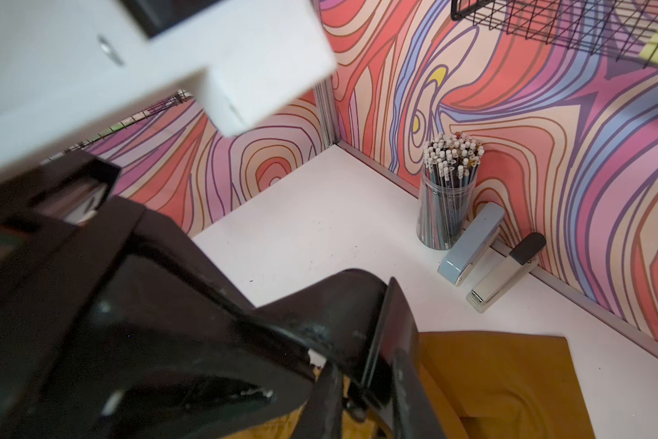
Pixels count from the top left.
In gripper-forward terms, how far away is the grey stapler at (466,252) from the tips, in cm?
31.5 centimetres
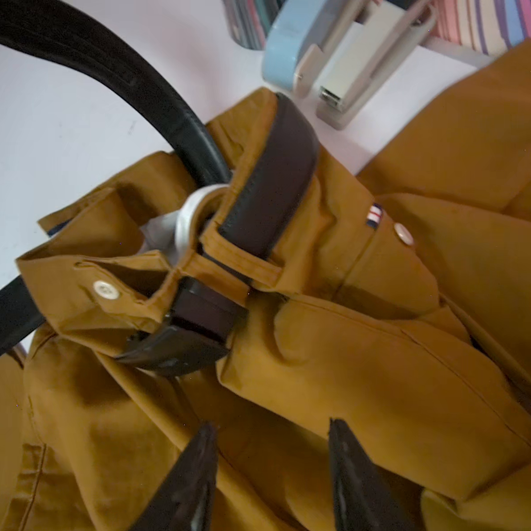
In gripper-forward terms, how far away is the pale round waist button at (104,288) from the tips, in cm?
7.8 centimetres
